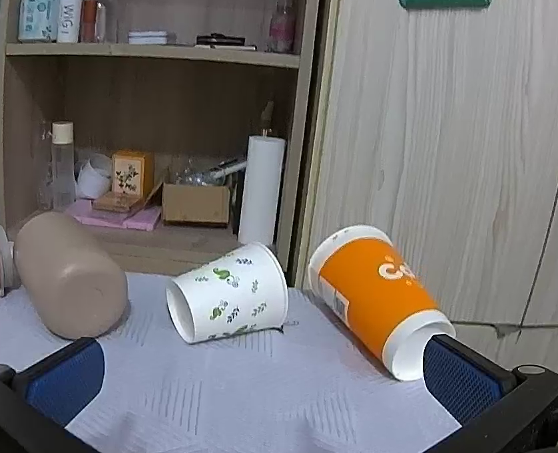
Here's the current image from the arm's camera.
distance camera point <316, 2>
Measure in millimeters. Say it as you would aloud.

six hundred fifty-two millimetres

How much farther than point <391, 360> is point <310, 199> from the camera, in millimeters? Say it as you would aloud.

three hundred thirty-six millimetres

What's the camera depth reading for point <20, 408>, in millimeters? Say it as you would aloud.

sixty-eight millimetres

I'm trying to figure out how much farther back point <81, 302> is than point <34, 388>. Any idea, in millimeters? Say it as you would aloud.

two hundred fifty-one millimetres

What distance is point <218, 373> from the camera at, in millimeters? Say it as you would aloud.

three hundred forty-five millimetres

